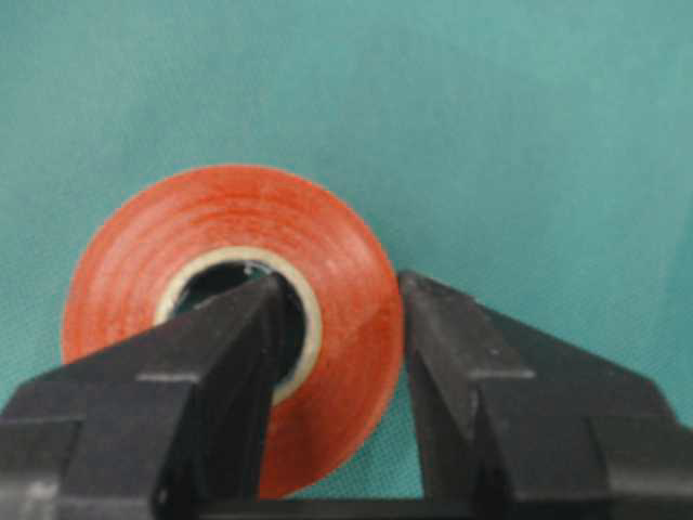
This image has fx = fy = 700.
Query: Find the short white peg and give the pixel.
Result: can't see any short white peg
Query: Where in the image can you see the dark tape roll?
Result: no dark tape roll in this image
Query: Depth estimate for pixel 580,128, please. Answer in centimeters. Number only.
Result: 18.5
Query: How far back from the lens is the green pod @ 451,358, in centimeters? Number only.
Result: no green pod visible
